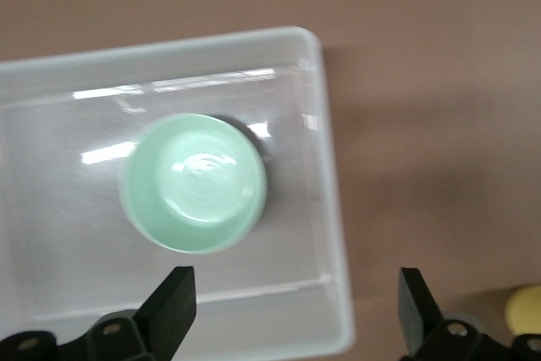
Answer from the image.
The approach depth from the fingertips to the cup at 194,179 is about 21.1 centimetres.
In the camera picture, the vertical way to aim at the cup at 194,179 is up.
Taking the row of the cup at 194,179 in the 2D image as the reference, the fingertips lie below it.
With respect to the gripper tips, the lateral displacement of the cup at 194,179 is 11.2 centimetres left.
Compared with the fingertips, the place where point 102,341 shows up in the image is lower.
